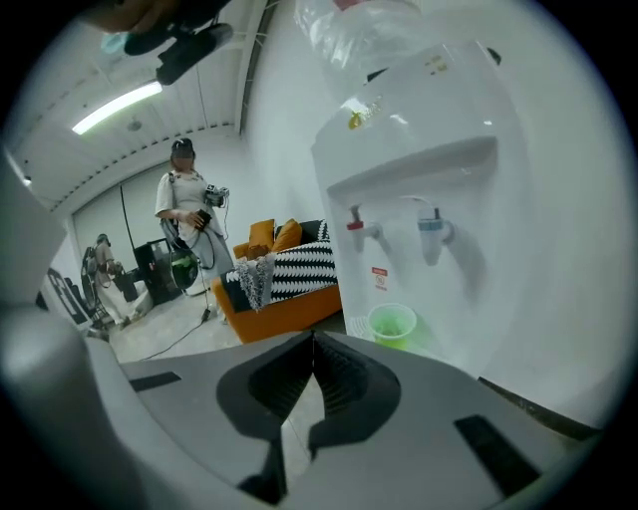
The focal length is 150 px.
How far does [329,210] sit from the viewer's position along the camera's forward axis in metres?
0.275

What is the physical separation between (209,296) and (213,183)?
1918 mm

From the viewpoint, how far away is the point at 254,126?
1.561 m

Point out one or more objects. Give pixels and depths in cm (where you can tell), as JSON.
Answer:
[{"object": "blue tap", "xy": [431, 230], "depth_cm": 11.9}, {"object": "red tap", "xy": [356, 225], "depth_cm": 20.8}, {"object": "water dispenser", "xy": [420, 130]}]

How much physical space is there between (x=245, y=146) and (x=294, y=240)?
105.68 inches

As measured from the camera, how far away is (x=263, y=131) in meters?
1.356

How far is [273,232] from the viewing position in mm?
1961

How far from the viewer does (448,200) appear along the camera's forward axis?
12.6cm

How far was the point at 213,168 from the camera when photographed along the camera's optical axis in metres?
2.163

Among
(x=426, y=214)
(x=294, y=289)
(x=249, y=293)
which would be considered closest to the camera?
(x=426, y=214)

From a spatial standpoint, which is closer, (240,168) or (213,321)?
(213,321)

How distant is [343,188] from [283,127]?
1237 millimetres

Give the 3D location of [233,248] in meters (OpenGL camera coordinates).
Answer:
(-1.148, 0.119, -1.928)

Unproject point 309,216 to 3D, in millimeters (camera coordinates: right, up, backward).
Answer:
(-54, 299, -1087)

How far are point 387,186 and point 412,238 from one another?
0.254 feet

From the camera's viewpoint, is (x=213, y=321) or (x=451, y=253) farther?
(x=213, y=321)

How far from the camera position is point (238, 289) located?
54.7cm

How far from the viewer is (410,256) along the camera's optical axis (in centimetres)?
19.5
